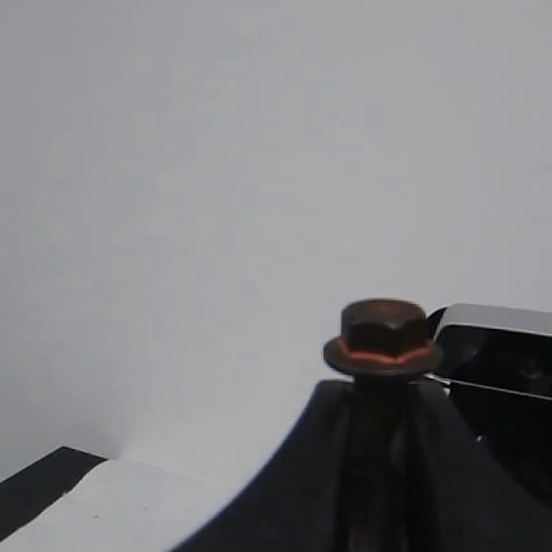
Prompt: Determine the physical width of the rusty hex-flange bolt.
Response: About 1.6 centimeters, judging by the image.

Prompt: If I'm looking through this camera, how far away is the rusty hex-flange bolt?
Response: That's 10.8 centimeters.

